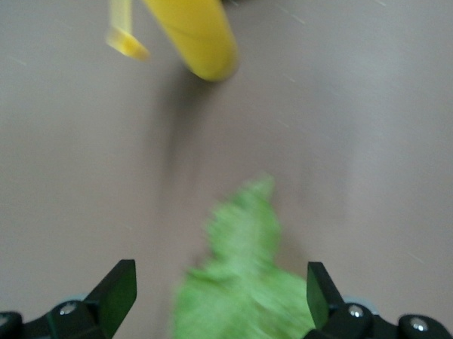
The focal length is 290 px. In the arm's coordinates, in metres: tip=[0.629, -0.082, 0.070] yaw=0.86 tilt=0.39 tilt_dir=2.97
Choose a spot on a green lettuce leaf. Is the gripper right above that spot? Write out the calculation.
Green lettuce leaf: at (238, 297)
Where the gripper would land: (244, 256)
Gap right in the image ≈ -0.005 m
Gap up in the image ≈ -0.029 m
Image right, in the arm's axes = (cos(yaw), sin(yaw)) = (cos(0.86), sin(0.86)) = (0.652, 0.758)
Image up, in the arm's axes = (-sin(yaw), cos(yaw)) = (-0.758, 0.652)
Move = gap right × image right + gap up × image up = -0.005 × (0.652, 0.758) + (-0.029) × (-0.758, 0.652) = (0.019, -0.023) m
Goal = tip + move = (0.629, -0.082) + (0.019, -0.023) = (0.648, -0.105) m
Length of the move = √(0.019² + (-0.023)²) = 0.030 m
Lined up (within 0.02 m)? 0.030 ≥ 0.02, so no
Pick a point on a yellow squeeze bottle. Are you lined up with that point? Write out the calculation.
Yellow squeeze bottle: at (186, 7)
Where the gripper would land: (244, 256)
Gap right in the image ≈ -0.018 m
Gap up in the image ≈ 0.156 m
Image right, in the arm's axes = (cos(yaw), sin(yaw)) = (cos(0.86), sin(0.86)) = (0.652, 0.758)
Image up, in the arm's axes = (-sin(yaw), cos(yaw)) = (-0.758, 0.652)
Move = gap right × image right + gap up × image up = -0.018 × (0.652, 0.758) + 0.156 × (-0.758, 0.652) = (-0.130, 0.088) m
Goal = tip + move = (0.629, -0.082) + (-0.130, 0.088) = (0.499, 0.006) m
Length of the move = √((-0.130)² + 0.088²) = 0.157 m
Lined up (within 0.02 m)? 0.157 ≥ 0.02, so no
